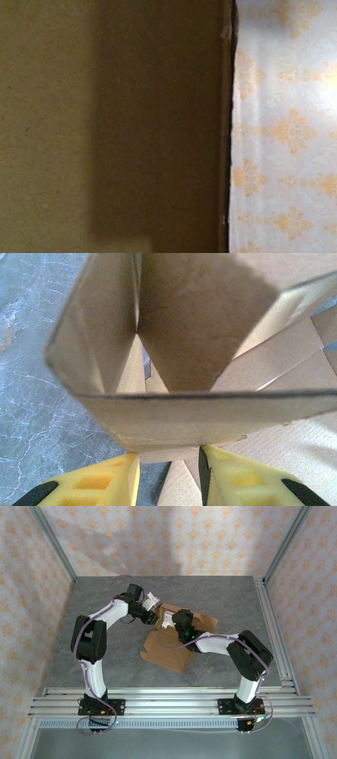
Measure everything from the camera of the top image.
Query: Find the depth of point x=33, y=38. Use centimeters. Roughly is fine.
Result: Around 11 centimeters
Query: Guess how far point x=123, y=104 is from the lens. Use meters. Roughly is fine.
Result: Around 0.10 meters
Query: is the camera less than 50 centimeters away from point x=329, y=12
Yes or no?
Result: Yes
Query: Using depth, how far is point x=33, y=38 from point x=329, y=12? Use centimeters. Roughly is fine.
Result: Around 35 centimeters
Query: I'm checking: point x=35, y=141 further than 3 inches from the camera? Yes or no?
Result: Yes
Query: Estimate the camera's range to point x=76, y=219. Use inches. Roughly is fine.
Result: Around 4 inches
